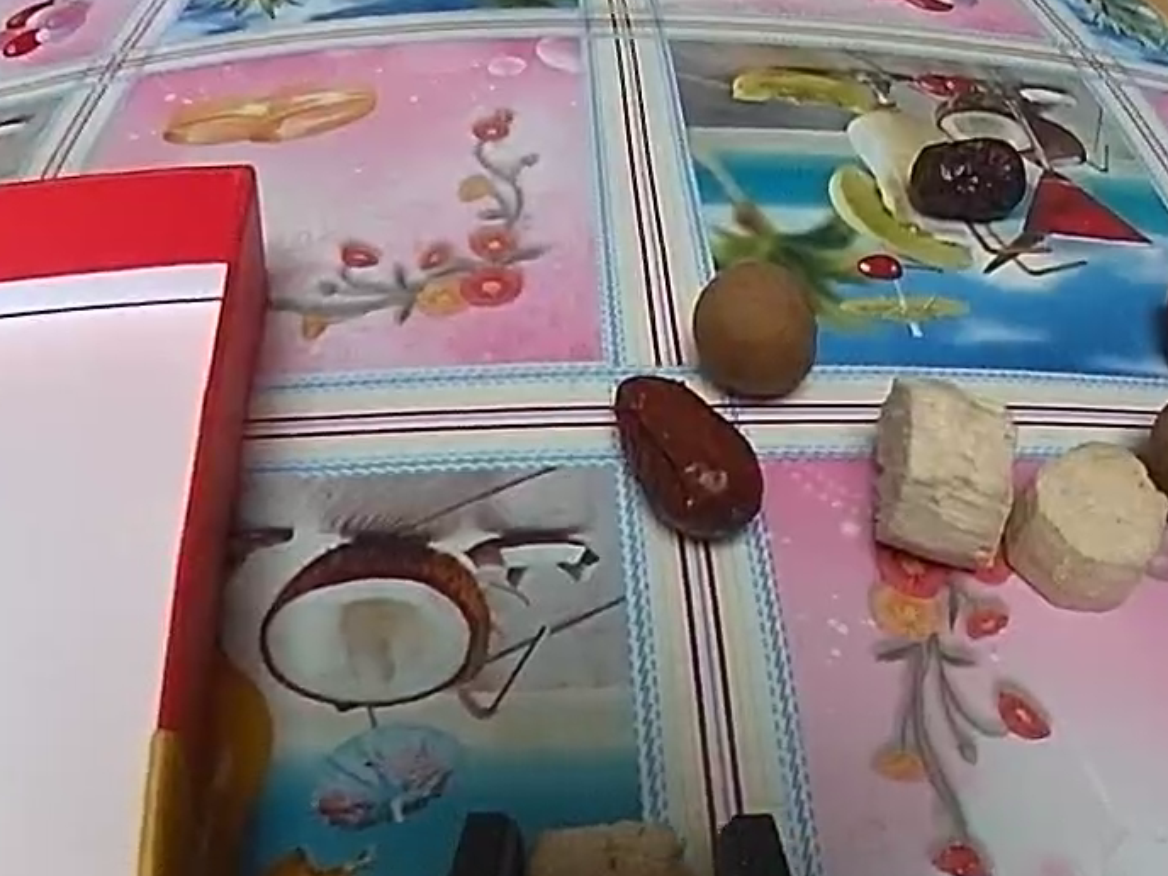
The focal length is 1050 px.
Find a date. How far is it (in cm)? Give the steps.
Position in the image: (693, 469)
Edge pixels: (636, 486), (731, 423)
Span in the image = √((731 − 636)² + (486 − 423)²) = 114 px
True span ≈ 1.7 cm
Distance from the camera = focal length × true span ÷ span in the image = 1050 × 1.7 ÷ 114 = 15.7 cm
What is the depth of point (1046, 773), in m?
0.139
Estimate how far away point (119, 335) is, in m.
0.177
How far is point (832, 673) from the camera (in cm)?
14.8
